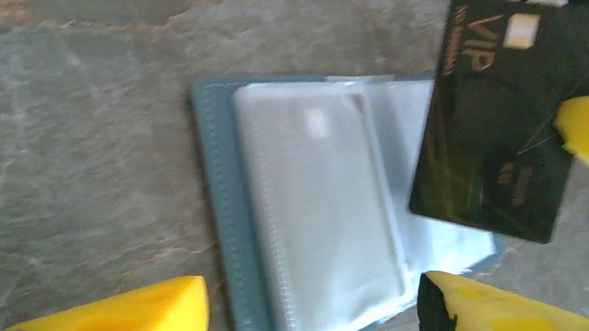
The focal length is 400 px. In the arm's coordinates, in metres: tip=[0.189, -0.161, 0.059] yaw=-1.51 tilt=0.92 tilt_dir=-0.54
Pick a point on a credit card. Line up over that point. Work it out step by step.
Credit card: at (498, 119)
Going straight down, the gripper lands at: (229, 283)
Gap right in the picture ~ 0.080 m
Gap up in the picture ~ 0.055 m
Picture right, in the arm's axes = (cos(yaw), sin(yaw)) = (cos(-1.51), sin(-1.51)) = (0.061, -0.998)
Picture up, in the arm's axes = (-sin(yaw), cos(yaw)) = (0.998, 0.061)
Move = gap right * picture right + gap up * picture up = 0.080 * (0.061, -0.998) + 0.055 * (0.998, 0.061) = (0.060, -0.076) m
Goal = tip + move = (0.189, -0.161) + (0.060, -0.076) = (0.249, -0.237) m
Length of the move = sqrt(0.060**2 + (-0.076)**2) = 0.097 m
Lined up before moving (within 0.02 m)? 0.097 >= 0.02, so no
